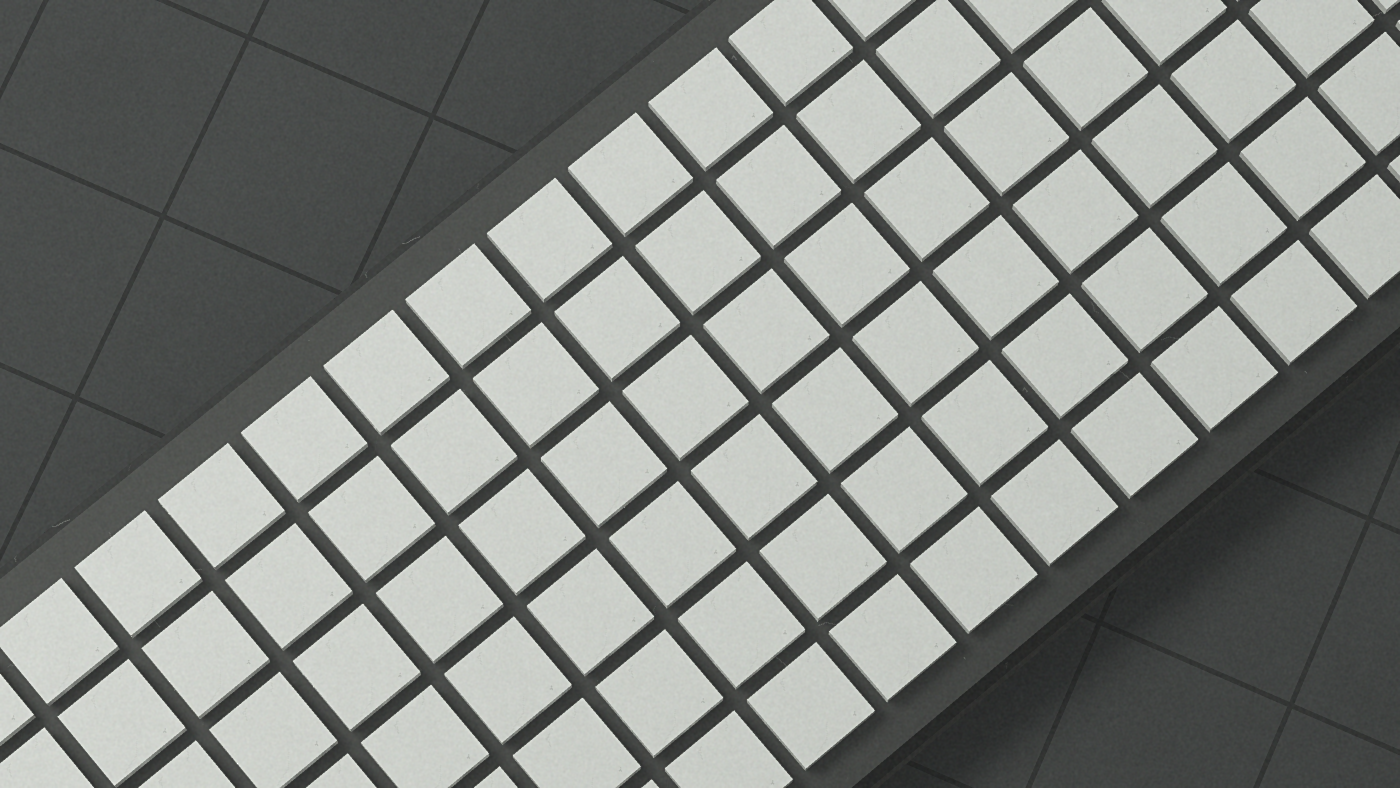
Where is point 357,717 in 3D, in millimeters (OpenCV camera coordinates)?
(-60, 57, 916)

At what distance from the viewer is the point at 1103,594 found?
93.1 cm

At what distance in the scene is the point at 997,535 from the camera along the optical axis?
0.923m

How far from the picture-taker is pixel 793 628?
91.9 cm

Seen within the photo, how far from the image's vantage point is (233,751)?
2.999 feet

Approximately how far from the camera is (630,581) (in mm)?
924

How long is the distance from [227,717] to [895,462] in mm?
127

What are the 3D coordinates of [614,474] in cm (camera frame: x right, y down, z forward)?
(-1.5, 1.4, 92.5)

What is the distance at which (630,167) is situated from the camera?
937mm

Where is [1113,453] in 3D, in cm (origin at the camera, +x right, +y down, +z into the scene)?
(7.4, 1.1, 92.6)

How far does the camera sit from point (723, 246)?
93.4 cm

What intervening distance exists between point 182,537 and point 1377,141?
0.227 meters

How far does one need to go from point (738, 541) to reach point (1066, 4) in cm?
11.6

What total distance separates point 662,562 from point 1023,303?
0.080 meters

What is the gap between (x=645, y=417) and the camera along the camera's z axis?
92.7 cm

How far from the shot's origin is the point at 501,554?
3.025 feet

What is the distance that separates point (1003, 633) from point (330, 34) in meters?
0.168

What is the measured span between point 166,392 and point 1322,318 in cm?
21.0
